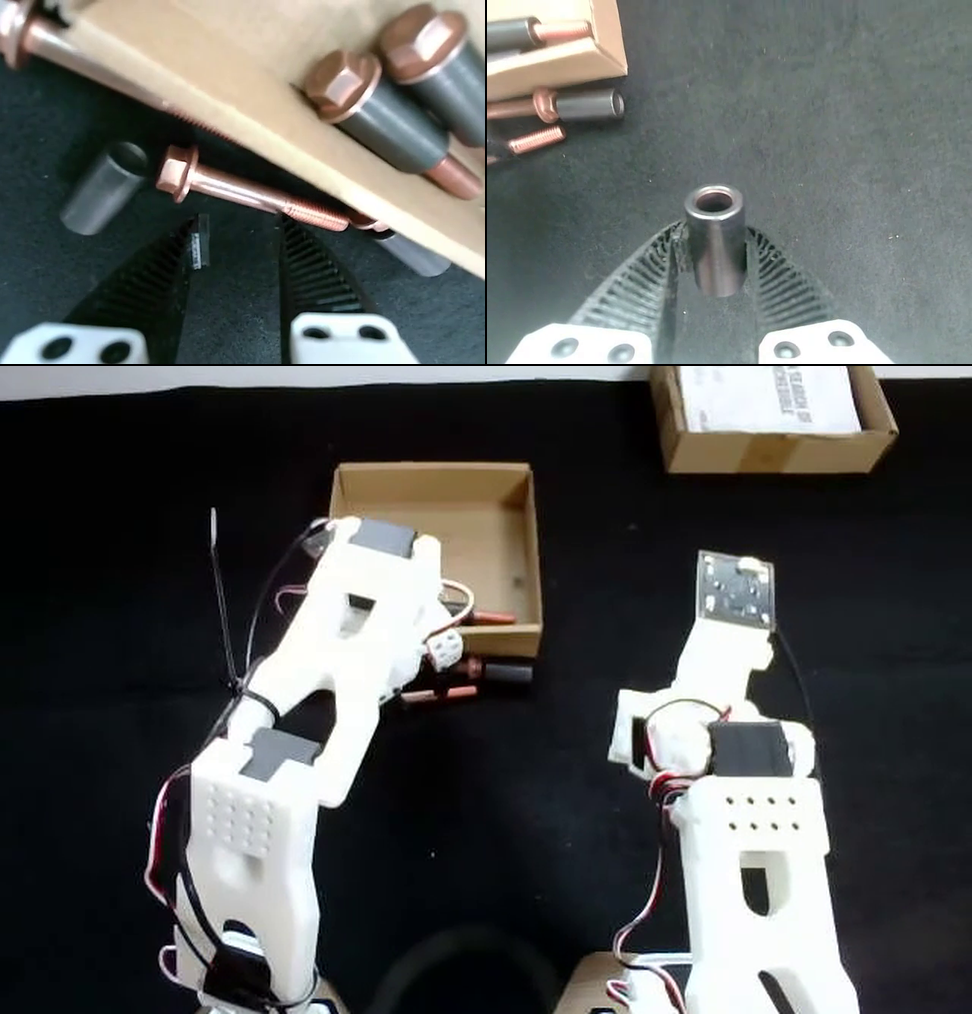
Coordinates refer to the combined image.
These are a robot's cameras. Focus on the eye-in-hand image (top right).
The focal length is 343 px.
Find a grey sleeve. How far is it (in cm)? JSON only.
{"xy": [714, 254], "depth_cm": 11.3}
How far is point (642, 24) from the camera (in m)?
0.21
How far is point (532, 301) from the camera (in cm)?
22.1
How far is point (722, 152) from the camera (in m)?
0.21
